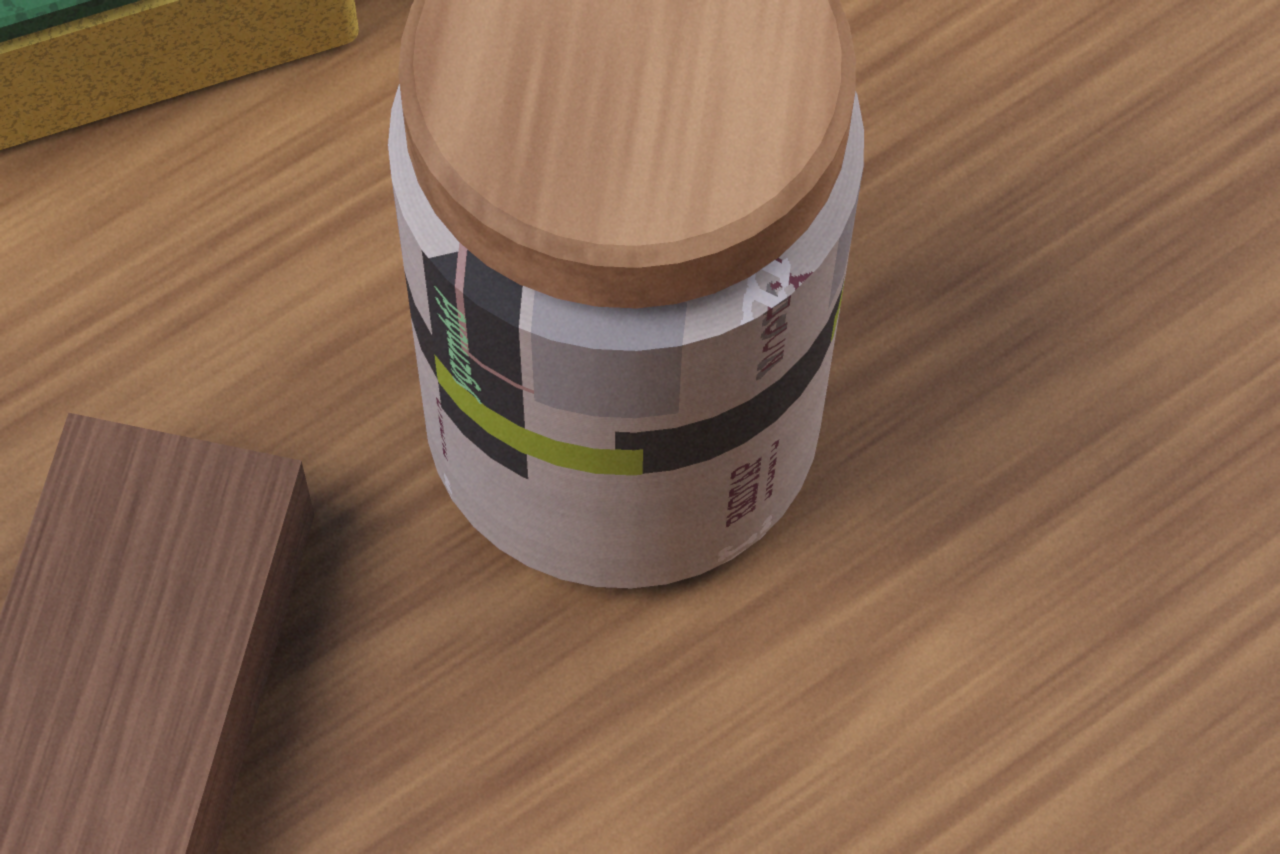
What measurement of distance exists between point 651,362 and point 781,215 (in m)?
0.03

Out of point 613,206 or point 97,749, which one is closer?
point 613,206

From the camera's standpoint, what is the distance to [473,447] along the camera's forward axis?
1.354 feet

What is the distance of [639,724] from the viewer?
43.6cm

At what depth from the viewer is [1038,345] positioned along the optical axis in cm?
46.5

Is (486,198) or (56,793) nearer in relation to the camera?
(486,198)

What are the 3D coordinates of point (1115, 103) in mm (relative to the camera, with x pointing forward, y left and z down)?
(484, -82, -56)

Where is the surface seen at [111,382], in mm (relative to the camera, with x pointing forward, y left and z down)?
(460, 86, -7)

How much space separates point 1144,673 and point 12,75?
0.675ft

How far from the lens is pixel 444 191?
1.160 ft

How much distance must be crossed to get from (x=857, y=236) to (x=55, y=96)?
136 millimetres

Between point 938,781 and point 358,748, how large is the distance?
0.294 ft

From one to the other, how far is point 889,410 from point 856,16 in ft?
0.25

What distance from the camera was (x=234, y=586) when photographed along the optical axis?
0.42 meters

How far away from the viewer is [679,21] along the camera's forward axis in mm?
361

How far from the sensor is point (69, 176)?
47.6 cm

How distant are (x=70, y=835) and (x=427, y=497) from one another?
0.08 m

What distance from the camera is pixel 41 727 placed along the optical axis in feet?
1.35

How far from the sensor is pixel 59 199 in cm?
47.4

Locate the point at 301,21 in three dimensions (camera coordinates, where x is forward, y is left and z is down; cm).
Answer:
(47.4, 5.7, -6.8)
